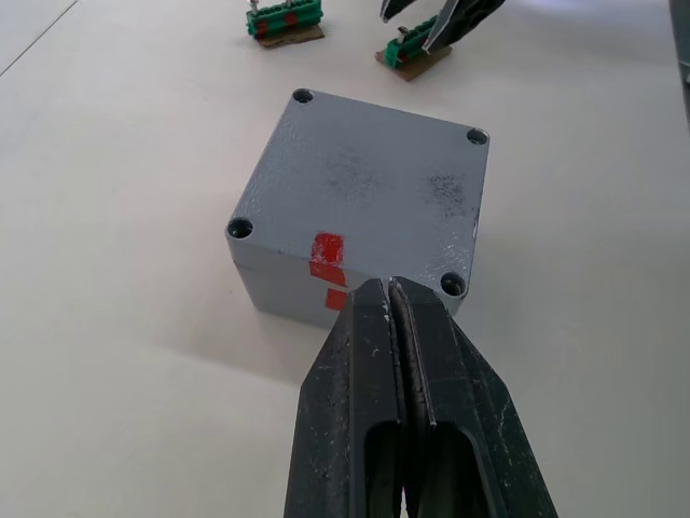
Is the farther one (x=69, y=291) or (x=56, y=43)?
(x=56, y=43)

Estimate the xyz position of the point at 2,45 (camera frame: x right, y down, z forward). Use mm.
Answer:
(-205, -127, 250)

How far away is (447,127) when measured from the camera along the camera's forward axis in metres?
0.159

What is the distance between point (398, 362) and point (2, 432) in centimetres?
16.1

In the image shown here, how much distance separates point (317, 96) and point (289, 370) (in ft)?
0.350

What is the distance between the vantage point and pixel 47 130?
22.1cm

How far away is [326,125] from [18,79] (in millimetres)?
203

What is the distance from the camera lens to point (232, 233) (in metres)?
0.133

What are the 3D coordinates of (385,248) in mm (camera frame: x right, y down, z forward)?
(12, -3, 132)

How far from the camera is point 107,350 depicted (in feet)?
0.543

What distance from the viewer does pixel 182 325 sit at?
172 mm

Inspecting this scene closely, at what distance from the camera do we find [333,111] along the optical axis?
16.0 centimetres

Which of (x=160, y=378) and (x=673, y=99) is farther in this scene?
(x=673, y=99)

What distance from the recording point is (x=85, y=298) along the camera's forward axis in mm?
175

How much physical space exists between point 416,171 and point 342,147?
28mm

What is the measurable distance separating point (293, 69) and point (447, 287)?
185 mm

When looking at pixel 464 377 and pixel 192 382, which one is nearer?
pixel 464 377

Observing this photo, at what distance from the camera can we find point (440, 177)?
14.7 centimetres

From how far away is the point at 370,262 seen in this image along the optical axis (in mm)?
129

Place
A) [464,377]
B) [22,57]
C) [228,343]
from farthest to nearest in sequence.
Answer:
[22,57]
[228,343]
[464,377]

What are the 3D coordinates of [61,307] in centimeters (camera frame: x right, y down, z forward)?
(-11.7, 2.0, 17.3)

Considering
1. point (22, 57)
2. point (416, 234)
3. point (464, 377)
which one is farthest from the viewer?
point (22, 57)

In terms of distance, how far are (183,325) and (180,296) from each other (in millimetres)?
13
